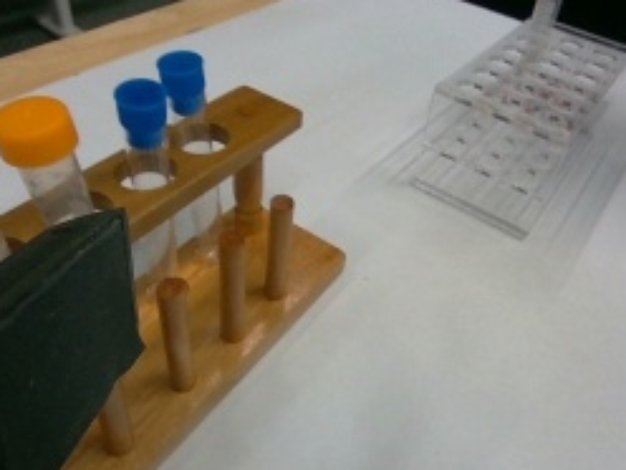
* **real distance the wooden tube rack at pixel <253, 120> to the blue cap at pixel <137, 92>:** 7 cm
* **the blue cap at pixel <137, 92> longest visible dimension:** 2 cm
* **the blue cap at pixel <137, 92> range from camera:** 18 cm
